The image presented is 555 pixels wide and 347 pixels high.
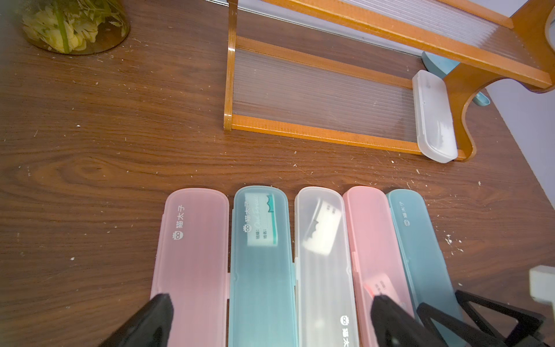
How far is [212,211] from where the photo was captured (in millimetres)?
240

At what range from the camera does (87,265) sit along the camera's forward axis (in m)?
0.205

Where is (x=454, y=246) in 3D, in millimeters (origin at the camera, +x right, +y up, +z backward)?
(316, -96, -347)

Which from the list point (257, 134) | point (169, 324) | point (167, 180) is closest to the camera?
point (169, 324)

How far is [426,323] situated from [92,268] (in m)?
0.392

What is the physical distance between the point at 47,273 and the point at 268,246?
0.740 ft

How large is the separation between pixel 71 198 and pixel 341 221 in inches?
13.21

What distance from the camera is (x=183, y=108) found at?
303 mm

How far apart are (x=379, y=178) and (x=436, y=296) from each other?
183 mm

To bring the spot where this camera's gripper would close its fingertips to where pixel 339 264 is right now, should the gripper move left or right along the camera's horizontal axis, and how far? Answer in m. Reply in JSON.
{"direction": "right", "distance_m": 0.081}

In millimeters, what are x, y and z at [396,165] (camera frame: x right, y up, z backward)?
(230, 41, -378)

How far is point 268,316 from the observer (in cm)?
21.4

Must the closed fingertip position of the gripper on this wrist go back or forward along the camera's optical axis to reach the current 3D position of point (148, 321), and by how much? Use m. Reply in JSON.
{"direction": "back", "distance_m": 0.019}

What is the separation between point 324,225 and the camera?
0.899ft

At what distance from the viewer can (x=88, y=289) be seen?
0.198m

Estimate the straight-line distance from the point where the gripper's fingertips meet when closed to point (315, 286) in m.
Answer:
0.165

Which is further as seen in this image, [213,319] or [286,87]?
[286,87]

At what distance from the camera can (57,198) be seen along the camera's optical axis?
220 millimetres

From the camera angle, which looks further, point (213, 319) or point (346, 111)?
point (346, 111)

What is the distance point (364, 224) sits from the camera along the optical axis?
0.947ft

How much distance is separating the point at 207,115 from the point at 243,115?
62 millimetres

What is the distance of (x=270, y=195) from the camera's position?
26.7 cm

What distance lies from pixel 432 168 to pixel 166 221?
48.8 cm

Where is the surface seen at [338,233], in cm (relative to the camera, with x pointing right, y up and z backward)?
(8.6, -5.9, -27.6)

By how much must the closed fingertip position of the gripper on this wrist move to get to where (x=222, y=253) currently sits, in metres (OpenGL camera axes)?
(-0.064, -0.020, -0.131)

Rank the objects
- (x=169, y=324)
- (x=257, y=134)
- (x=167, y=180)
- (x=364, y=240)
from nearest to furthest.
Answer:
(x=169, y=324), (x=167, y=180), (x=364, y=240), (x=257, y=134)

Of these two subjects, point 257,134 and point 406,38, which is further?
point 257,134
